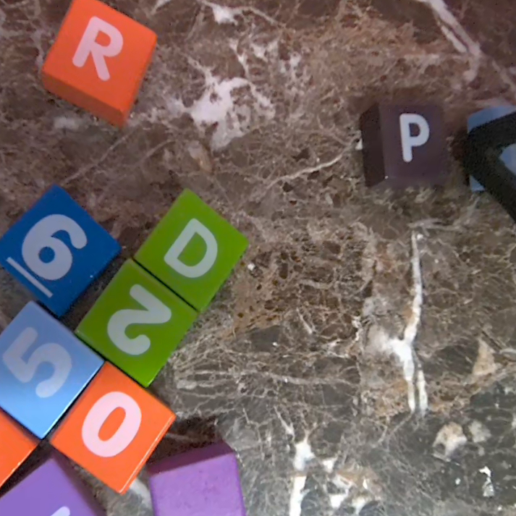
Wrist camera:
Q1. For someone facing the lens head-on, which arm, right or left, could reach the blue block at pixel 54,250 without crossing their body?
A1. Right

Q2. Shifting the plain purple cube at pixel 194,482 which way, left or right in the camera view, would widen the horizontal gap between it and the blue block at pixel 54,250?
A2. Right

